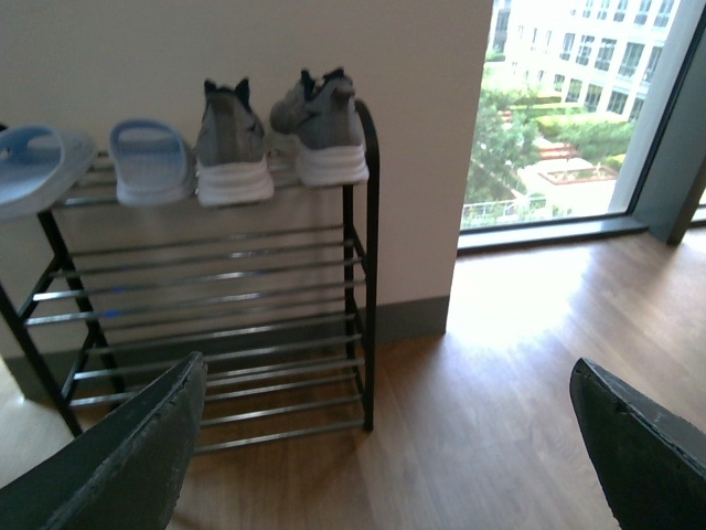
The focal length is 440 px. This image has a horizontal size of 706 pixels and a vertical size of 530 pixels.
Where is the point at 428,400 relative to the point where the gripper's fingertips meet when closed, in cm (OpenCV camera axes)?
(13.6, 22.6, 73.8)

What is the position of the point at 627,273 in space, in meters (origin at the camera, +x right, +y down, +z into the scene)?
(0.770, 0.008, 1.225)

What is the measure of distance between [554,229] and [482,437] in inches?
34.88

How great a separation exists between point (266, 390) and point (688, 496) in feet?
2.702

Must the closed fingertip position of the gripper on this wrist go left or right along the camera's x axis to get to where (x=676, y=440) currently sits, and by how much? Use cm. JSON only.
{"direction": "right", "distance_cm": 4.6}

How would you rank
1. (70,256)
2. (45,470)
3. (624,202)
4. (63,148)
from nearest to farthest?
(45,470)
(63,148)
(70,256)
(624,202)

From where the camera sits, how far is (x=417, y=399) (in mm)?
841

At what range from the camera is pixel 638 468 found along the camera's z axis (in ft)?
0.258

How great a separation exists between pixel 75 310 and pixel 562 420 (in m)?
0.867

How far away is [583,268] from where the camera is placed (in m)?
1.251

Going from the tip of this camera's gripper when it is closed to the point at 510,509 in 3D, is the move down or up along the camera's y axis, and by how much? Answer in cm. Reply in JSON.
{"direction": "down", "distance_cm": 34.5}

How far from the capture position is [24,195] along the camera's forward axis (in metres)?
0.498

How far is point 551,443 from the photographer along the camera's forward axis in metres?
0.763

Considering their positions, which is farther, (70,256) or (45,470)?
(70,256)

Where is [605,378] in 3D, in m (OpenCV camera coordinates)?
(0.051, 0.022, 0.089)

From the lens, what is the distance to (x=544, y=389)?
0.864 m

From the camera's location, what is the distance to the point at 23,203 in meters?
0.505

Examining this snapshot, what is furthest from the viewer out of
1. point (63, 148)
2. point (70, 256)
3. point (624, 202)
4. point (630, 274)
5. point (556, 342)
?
point (624, 202)

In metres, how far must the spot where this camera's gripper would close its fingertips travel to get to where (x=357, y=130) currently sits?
0.428

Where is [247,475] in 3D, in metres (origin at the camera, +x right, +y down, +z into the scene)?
(-0.174, 0.337, 0.718)

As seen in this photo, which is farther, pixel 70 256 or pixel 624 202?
pixel 624 202

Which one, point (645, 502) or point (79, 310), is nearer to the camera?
point (645, 502)

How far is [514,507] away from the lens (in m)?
0.672

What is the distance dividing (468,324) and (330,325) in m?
0.339

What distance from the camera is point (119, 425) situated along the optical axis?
73mm

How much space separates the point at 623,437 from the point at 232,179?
0.476m

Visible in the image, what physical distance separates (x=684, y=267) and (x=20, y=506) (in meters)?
1.550
